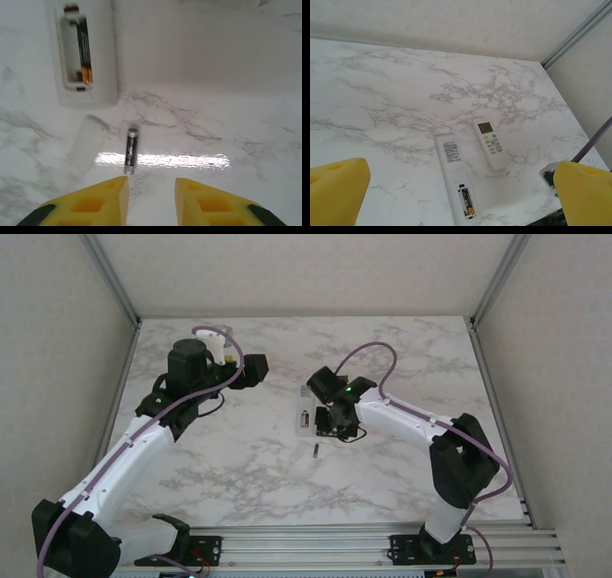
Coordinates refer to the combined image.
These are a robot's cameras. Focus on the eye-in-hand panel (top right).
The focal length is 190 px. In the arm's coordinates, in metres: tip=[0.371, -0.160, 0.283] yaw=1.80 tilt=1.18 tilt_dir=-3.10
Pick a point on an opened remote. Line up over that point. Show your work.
Opened remote: pixel (450, 162)
Where the gripper would land: (392, 218)
Error right in the image: about 0.086 m
Error up in the image: about 0.102 m
Image right, in the arm's axes = (cos(yaw), sin(yaw)) = (cos(1.80), sin(1.80)) = (-0.227, 0.974)
Image up, in the arm's axes = (-sin(yaw), cos(yaw)) = (-0.974, -0.227)
Move = error right * image right + error up * image up = 0.086 * (-0.227, 0.974) + 0.102 * (-0.974, -0.227) = (-0.119, 0.061) m
New position = tip + move = (0.371, -0.160) + (-0.119, 0.061) = (0.252, -0.099) m
Distance to move = sqrt((-0.119)^2 + 0.061^2) = 0.134 m
Lined up before the move (within 0.02 m)? 0.134 >= 0.02, so no
